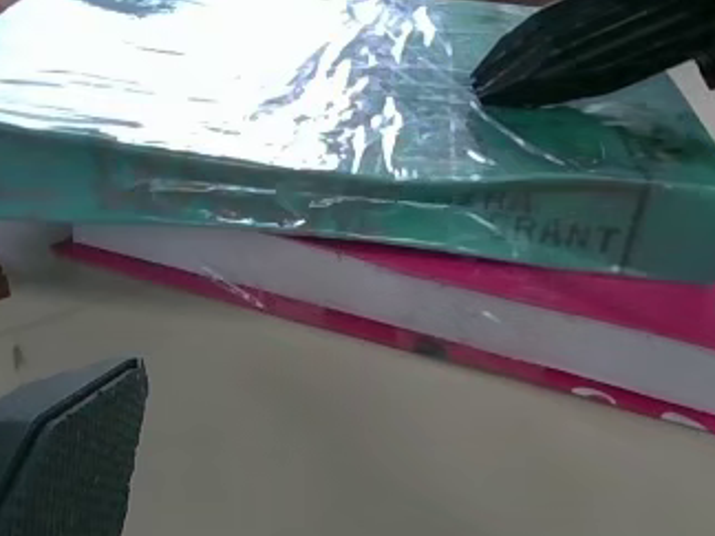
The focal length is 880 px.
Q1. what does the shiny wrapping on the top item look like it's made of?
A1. clear plastic film

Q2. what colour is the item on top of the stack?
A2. teal green

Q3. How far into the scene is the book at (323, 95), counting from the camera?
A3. 0.268 m

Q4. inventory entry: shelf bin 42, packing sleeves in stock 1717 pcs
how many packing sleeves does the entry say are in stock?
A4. 1717 pcs

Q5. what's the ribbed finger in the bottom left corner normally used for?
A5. it's used for gripping and holding things.

